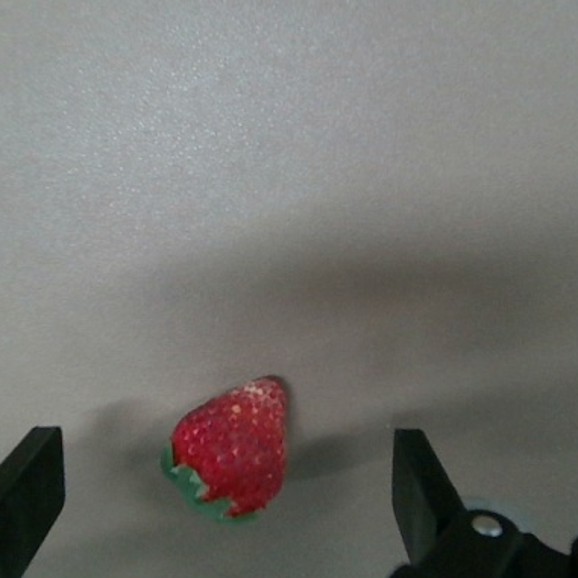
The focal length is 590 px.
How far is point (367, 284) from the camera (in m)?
0.16
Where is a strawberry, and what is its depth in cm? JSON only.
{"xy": [225, 451], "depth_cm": 14.2}
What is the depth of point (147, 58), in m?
0.16
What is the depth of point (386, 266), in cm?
16.1
